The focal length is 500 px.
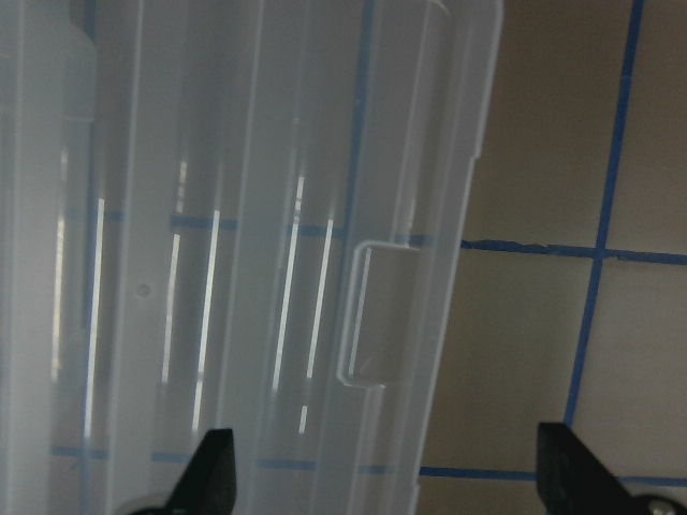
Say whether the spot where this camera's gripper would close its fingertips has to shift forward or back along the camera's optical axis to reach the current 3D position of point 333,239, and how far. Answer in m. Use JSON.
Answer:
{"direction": "forward", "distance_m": 0.306}

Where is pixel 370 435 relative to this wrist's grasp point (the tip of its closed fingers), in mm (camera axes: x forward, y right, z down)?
(345, 14, 122)

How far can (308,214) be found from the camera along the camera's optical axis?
46.1cm

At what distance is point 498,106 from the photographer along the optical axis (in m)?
0.451

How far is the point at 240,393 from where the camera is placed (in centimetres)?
49.0

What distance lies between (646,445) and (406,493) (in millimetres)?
257

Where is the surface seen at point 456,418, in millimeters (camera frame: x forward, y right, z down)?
(506, 112, 164)

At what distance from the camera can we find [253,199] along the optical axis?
0.456 meters

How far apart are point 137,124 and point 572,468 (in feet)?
1.420

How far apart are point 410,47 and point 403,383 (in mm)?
315

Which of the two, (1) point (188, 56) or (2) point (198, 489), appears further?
(1) point (188, 56)

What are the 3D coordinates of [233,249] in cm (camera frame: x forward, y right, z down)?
(46.4, -10.4, -0.8)

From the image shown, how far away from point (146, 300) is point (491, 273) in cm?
32.8

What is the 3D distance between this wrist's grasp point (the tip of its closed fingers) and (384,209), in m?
0.321

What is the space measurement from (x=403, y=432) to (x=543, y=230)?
244 mm

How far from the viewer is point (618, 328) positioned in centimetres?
49.5

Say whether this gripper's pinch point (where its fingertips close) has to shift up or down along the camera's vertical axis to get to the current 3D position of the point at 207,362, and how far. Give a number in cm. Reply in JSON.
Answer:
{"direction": "down", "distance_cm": 4.4}

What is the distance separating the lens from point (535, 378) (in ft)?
1.644

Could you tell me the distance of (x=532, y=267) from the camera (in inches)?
18.90

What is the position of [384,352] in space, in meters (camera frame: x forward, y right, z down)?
(0.489, 0.038, 0.093)

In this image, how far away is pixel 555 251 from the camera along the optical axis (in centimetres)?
47.8

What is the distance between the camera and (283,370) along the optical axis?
488mm

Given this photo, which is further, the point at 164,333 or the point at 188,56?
the point at 164,333

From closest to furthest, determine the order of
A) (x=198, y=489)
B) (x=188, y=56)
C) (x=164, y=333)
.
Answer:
1. (x=198, y=489)
2. (x=188, y=56)
3. (x=164, y=333)

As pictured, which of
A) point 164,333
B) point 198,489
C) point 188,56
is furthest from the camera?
point 164,333

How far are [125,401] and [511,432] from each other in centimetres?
38.8

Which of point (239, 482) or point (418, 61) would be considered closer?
point (418, 61)
